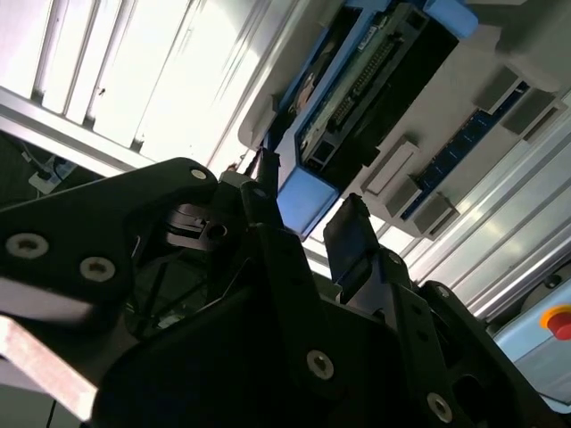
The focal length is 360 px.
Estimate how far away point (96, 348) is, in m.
0.063
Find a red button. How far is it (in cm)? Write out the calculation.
Position in the image: (559, 323)
Endpoints: (558, 313), (558, 339)
Span in the image = 339 - 313 = 26 px
Real span: about 2.6 cm
Depth = focal length * real span / span in the image = 360 * 2.6 / 26 = 36.0 cm
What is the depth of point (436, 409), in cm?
6.8
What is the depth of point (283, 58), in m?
0.262
